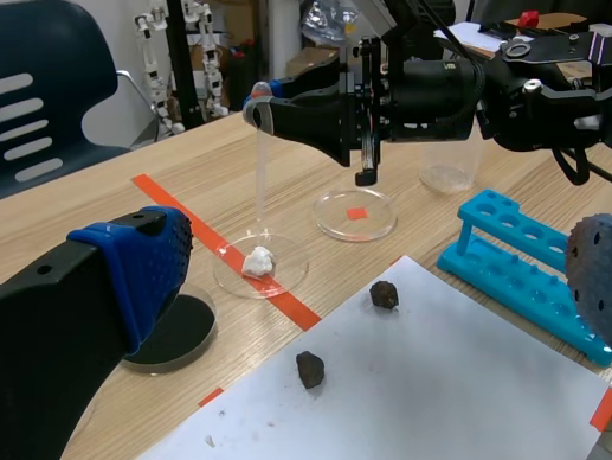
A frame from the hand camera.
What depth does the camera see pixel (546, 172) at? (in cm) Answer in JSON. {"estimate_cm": 58.9}
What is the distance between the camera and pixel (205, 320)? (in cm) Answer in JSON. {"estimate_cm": 39.9}
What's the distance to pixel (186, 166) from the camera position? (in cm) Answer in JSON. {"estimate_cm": 60.4}
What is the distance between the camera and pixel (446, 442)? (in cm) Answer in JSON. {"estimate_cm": 31.9}
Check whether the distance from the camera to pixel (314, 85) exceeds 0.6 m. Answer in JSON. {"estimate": false}
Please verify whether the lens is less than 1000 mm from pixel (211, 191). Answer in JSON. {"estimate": true}
